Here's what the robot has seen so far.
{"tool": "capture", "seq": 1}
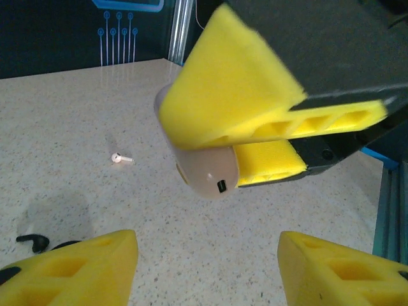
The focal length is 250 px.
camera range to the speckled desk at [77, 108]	47.0 cm.
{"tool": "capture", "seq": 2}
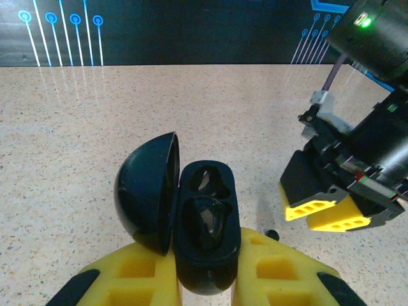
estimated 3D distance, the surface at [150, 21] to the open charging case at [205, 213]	50.7 cm.
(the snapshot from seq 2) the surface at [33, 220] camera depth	25.9 cm.
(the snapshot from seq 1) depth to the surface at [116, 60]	69.7 cm.
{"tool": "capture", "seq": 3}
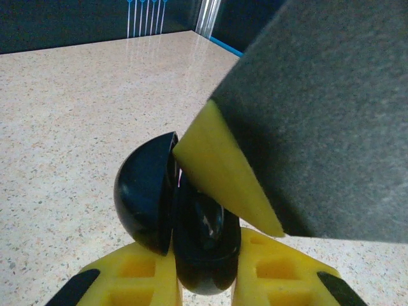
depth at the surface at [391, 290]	28.4 cm.
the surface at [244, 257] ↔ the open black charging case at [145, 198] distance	3.1 cm.
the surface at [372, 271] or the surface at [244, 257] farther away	The surface at [372, 271].
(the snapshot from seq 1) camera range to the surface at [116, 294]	7.4 cm.
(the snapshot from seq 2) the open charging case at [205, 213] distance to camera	6.8 cm.
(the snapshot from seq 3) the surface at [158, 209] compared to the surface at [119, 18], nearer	The surface at [158, 209].
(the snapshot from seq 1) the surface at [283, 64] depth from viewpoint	5.8 cm.
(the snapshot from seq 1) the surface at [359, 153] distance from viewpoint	57.3 cm.
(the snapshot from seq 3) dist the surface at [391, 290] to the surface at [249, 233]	31.7 cm.
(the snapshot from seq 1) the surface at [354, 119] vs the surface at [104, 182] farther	The surface at [104, 182].
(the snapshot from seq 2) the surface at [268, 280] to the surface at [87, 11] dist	51.3 cm.
